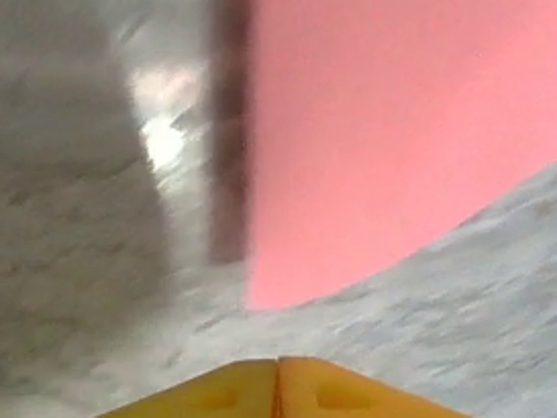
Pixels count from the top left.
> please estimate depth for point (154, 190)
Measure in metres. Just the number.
0.090
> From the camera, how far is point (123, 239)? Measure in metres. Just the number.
0.091
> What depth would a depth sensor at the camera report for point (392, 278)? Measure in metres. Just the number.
0.127
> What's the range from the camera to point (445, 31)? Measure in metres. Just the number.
0.103
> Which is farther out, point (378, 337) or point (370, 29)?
point (378, 337)
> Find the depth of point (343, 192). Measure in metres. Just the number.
0.109
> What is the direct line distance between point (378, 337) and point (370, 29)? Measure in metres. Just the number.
0.057
